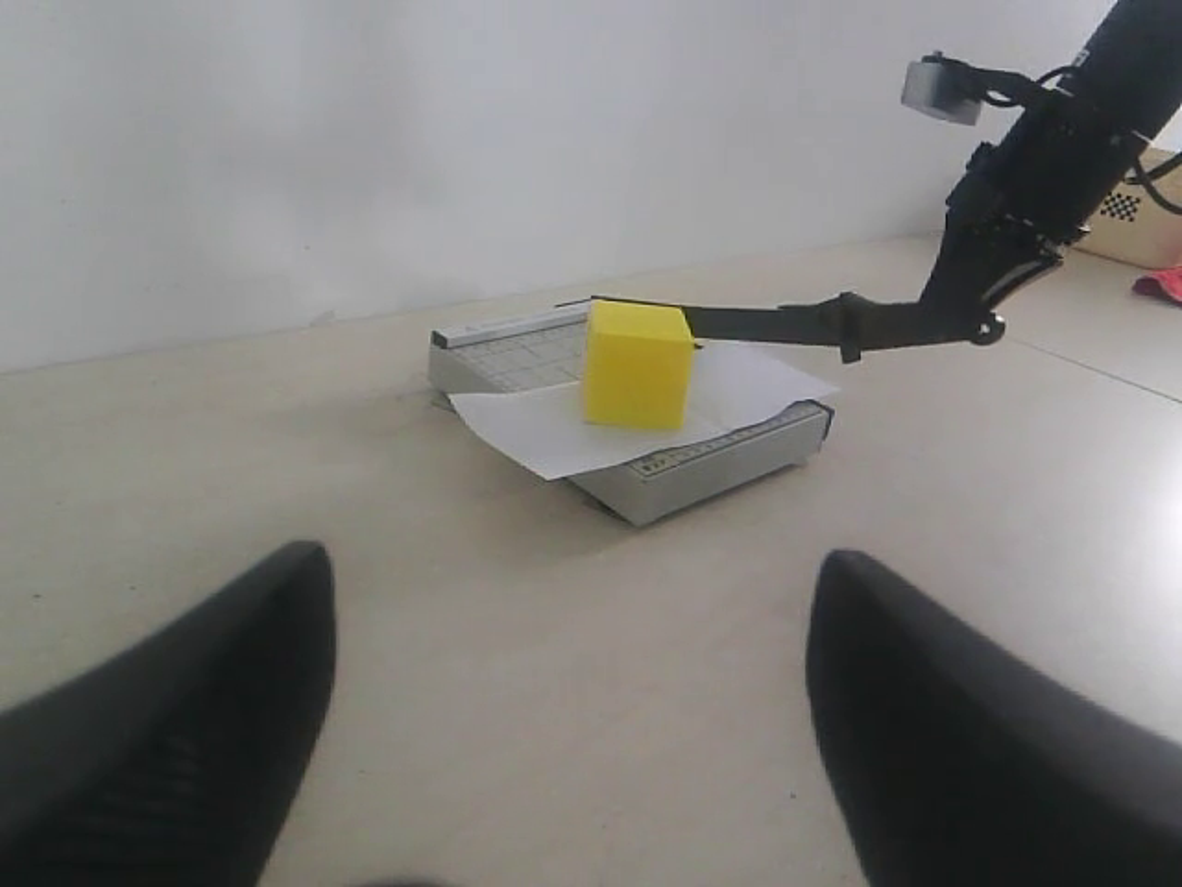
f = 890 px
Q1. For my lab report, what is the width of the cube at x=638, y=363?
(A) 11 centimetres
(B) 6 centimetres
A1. (B)

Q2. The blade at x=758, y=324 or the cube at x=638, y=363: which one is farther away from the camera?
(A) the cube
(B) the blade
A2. (B)

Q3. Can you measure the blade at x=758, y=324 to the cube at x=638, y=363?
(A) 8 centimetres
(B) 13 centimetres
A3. (B)

